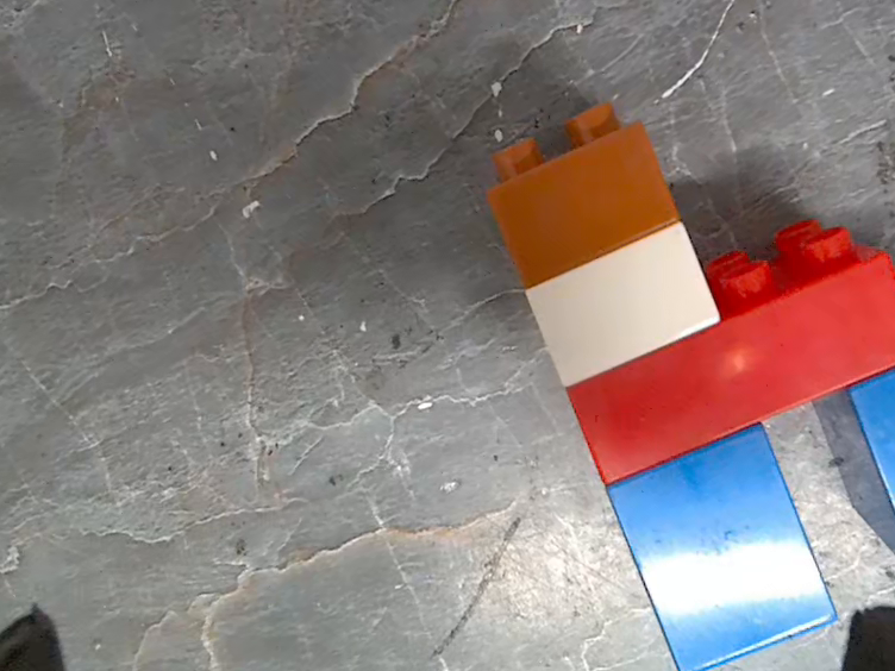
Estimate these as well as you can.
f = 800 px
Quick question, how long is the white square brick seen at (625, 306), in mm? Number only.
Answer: 31
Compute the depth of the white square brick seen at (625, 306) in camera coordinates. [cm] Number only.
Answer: 14.8
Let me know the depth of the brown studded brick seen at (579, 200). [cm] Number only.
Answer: 14.7
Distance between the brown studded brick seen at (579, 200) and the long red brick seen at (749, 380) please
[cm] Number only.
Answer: 4.4
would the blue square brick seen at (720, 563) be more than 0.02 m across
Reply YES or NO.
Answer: YES
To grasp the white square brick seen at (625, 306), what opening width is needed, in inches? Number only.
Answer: 0.7
